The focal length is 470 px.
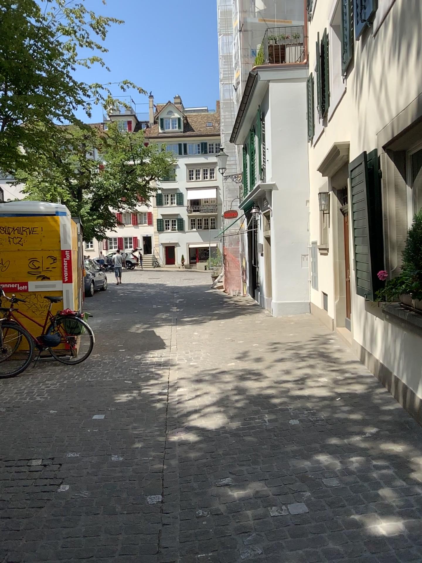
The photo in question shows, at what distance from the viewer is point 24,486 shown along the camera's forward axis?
3.14 meters

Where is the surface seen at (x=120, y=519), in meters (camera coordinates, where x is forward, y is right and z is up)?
(2.75, -0.53, -1.40)

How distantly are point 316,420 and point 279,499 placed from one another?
129 cm

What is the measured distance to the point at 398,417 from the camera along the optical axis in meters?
3.88

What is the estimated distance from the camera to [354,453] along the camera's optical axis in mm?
3336

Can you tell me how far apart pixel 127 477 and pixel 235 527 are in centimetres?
98

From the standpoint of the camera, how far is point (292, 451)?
136 inches

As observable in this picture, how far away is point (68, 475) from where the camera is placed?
10.8ft

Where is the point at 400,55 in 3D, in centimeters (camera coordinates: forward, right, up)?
(379, 152, 181)

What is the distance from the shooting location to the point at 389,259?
15.3 feet

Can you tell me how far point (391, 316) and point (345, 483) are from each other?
1.76 meters

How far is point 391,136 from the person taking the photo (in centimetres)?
407

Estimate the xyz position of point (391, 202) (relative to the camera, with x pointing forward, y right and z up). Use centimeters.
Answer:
(459, 175, 76)

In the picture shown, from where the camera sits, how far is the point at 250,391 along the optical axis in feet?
16.3

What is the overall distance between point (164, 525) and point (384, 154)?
12.2ft

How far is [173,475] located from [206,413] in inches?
47.1

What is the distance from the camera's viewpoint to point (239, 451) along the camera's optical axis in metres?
3.55
